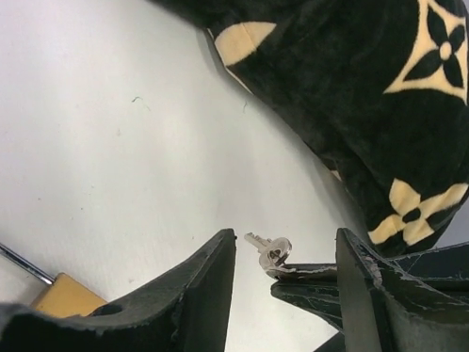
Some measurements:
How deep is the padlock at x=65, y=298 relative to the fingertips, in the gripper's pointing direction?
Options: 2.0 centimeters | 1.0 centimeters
2.0 centimeters
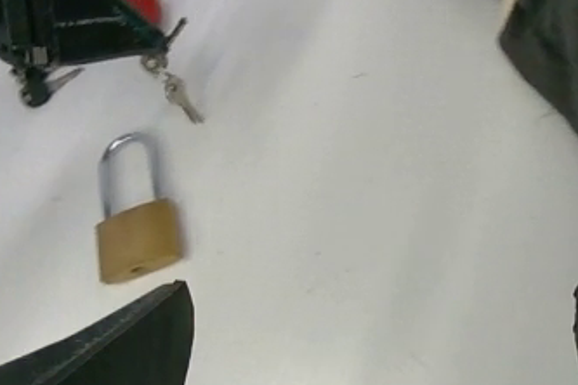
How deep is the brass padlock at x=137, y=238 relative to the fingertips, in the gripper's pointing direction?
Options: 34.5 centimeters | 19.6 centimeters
19.6 centimeters
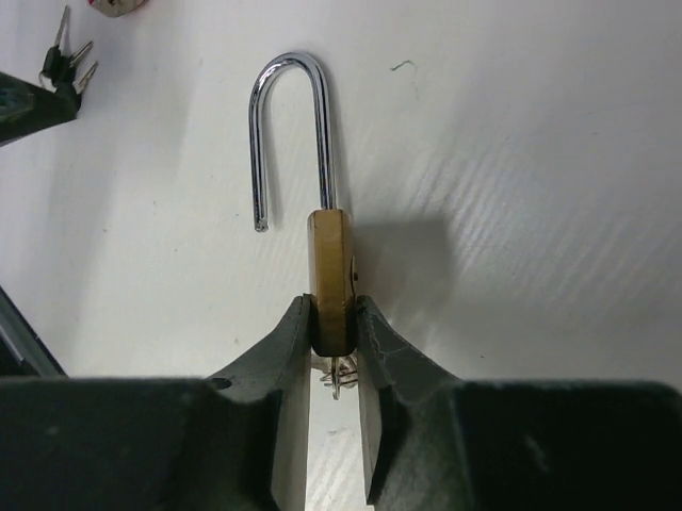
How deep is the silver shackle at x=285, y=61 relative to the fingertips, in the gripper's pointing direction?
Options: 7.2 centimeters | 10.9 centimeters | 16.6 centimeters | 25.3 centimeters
10.9 centimeters
